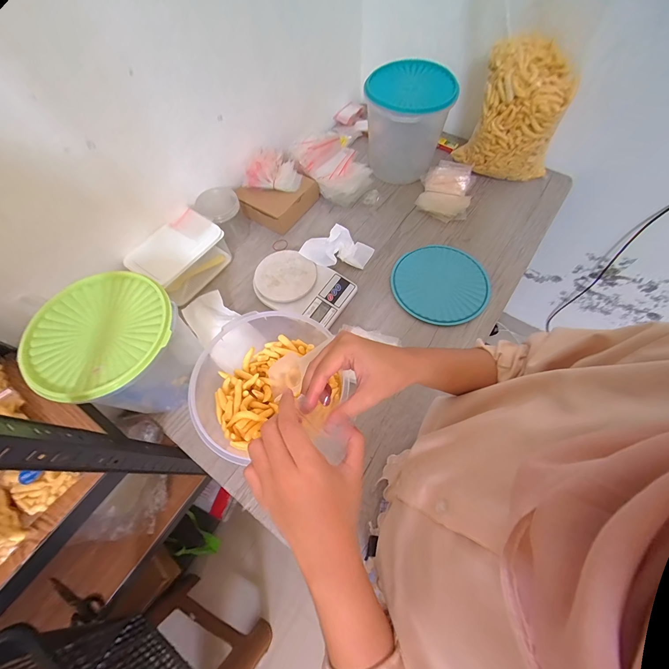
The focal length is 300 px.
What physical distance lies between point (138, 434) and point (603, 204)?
1.368 metres

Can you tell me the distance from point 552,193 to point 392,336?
64.0cm

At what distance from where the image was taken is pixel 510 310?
1.353 m

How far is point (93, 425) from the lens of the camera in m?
0.471

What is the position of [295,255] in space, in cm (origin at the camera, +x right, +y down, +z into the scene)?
(-8.9, -17.8, 68.1)

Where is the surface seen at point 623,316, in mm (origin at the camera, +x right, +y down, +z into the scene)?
(1039, -64, 1083)

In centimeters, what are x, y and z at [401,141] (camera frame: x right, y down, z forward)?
(16.8, -48.2, 75.2)

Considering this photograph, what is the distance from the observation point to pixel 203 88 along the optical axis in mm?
875

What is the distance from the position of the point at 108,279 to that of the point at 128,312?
78 millimetres

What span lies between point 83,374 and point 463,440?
1.622 feet

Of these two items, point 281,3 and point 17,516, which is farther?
point 281,3

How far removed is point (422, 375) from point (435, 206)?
61.2 cm

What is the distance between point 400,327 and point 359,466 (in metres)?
0.408

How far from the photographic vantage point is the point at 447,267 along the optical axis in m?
0.676

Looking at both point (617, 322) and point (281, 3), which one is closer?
point (281, 3)

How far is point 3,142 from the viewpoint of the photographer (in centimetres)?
42.5

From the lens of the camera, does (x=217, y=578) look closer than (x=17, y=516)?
No

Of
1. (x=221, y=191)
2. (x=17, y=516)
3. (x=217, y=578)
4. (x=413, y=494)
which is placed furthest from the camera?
(x=217, y=578)

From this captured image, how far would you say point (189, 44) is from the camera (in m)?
0.801

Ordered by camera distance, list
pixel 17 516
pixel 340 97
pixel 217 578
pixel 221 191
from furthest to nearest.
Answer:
pixel 217 578
pixel 340 97
pixel 221 191
pixel 17 516

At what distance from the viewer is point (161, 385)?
576mm

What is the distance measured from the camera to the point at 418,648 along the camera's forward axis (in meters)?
0.223

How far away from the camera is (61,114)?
44.1cm
